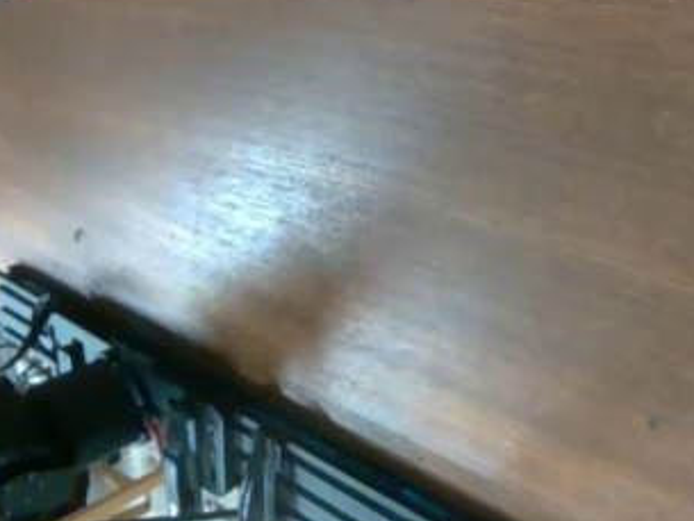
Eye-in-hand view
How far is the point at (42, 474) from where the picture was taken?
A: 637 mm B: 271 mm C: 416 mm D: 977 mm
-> C
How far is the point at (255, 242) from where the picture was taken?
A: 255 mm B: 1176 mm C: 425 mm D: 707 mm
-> C
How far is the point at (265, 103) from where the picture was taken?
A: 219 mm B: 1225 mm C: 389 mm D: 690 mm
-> C
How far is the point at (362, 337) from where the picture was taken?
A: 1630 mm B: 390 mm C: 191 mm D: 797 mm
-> B
